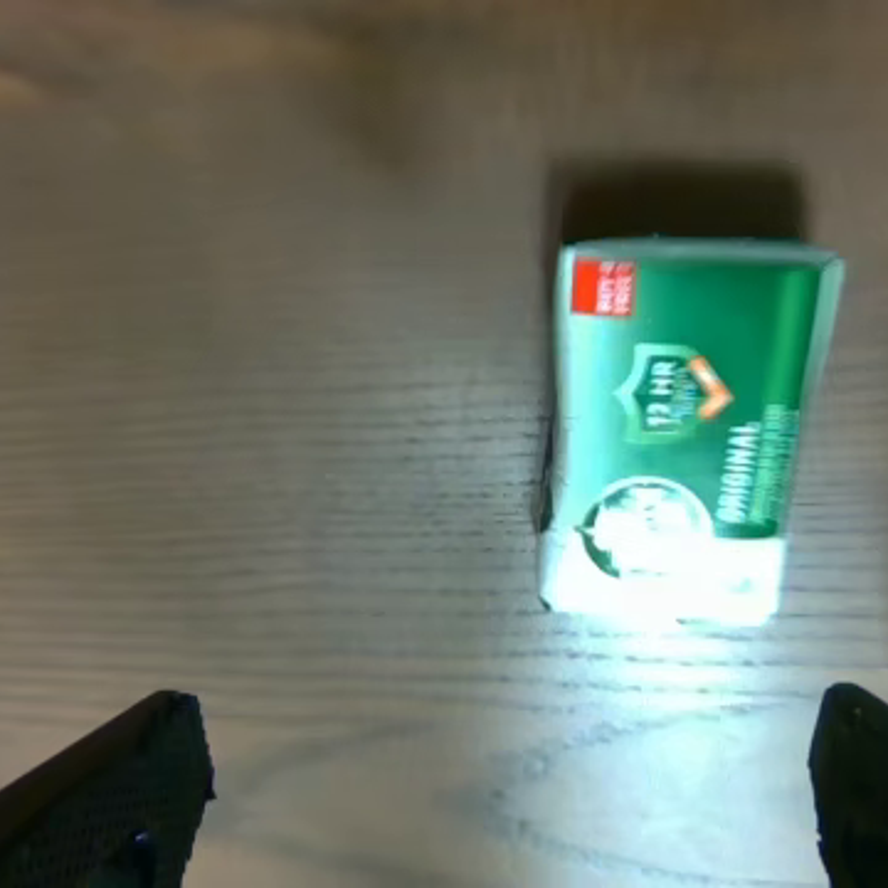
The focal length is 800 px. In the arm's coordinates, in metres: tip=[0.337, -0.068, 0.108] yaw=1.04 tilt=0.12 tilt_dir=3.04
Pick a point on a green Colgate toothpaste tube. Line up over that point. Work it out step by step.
Green Colgate toothpaste tube: pixel (694, 319)
Spot straight below the gripper: (508, 424)
Offset right in the image ≈ 0.037 m
Offset up in the image ≈ 0.033 m
Image right, in the arm's axes = (cos(yaw), sin(yaw)) = (cos(1.04), sin(1.04)) = (0.506, 0.862)
Image up, in the arm's axes = (-sin(yaw), cos(yaw)) = (-0.862, 0.506)
Move = offset right × image right + offset up × image up = 0.037 × (0.506, 0.862) + 0.033 × (-0.862, 0.506) = (-0.010, 0.049) m
New position = tip + move = (0.337, -0.068) + (-0.010, 0.049) = (0.327, -0.019) m
Distance to move = √((-0.010)² + 0.049²) = 0.050 m
Lined up before moving (within 0.02 m)? 0.050 ≥ 0.02, so no
